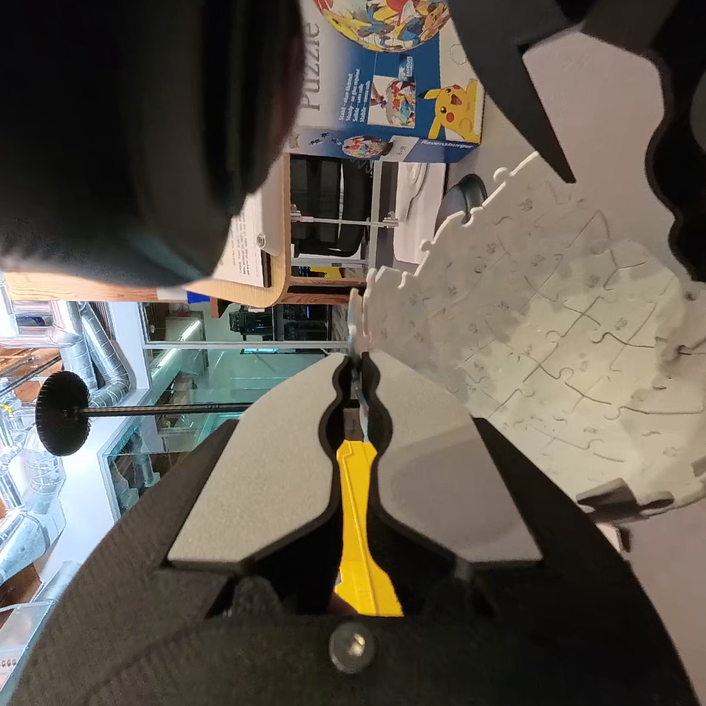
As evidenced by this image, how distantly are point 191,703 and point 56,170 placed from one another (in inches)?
2.33

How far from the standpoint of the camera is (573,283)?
0.571 feet

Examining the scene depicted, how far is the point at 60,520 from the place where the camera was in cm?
312.6

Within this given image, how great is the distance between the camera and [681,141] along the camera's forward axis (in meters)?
0.10

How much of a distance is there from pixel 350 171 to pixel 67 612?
187.6 centimetres

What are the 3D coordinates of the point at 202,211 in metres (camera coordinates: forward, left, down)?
(0.049, 0.019, -0.017)

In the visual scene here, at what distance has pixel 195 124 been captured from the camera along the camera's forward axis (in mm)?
43

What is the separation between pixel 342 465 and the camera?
373 mm

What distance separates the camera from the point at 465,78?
301 millimetres

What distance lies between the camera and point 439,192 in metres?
0.38

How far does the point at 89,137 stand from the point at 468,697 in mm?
72

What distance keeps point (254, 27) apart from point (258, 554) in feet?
0.24

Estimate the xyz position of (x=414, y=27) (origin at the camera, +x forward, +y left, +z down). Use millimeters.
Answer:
(290, -45, -229)

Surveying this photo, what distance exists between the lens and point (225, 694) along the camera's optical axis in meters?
0.04

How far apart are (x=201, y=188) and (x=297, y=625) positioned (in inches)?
2.26

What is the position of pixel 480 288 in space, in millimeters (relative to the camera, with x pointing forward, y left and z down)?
(185, -62, -30)

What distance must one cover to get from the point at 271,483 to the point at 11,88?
6.5cm

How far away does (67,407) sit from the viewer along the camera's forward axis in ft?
5.85
